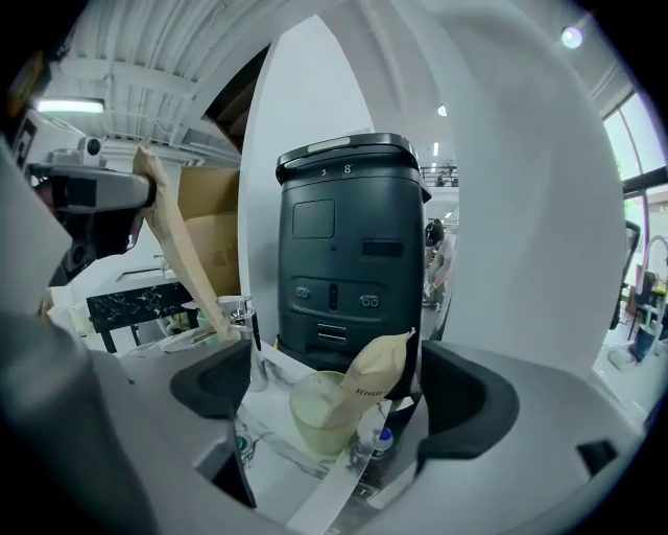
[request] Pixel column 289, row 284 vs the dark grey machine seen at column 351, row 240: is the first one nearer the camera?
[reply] No
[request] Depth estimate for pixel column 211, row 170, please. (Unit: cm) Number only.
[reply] 54.9
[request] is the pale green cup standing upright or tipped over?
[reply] the pale green cup is standing upright.
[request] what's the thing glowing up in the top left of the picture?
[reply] it's a long ceiling light.
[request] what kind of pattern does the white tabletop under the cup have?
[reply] marbled
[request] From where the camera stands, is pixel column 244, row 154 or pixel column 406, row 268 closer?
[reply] pixel column 406, row 268
